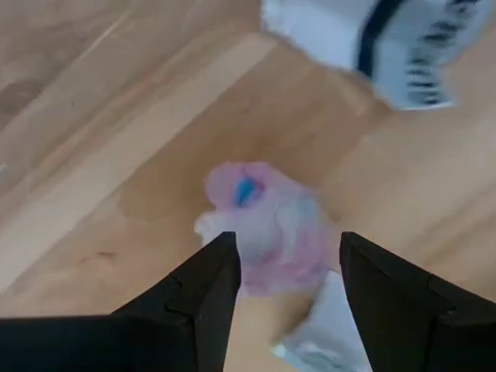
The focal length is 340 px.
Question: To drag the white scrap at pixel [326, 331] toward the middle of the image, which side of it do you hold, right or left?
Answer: left

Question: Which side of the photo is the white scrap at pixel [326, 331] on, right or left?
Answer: right

